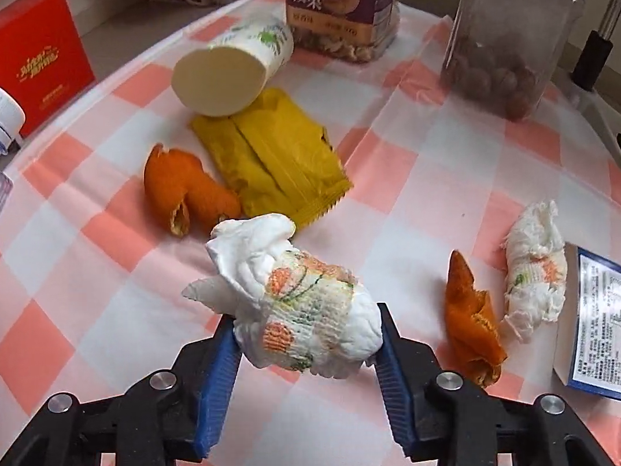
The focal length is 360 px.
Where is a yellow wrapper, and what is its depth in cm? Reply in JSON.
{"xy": [268, 151], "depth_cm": 20.7}
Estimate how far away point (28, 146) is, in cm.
24.8
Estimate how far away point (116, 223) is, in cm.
20.8
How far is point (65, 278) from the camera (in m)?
0.186
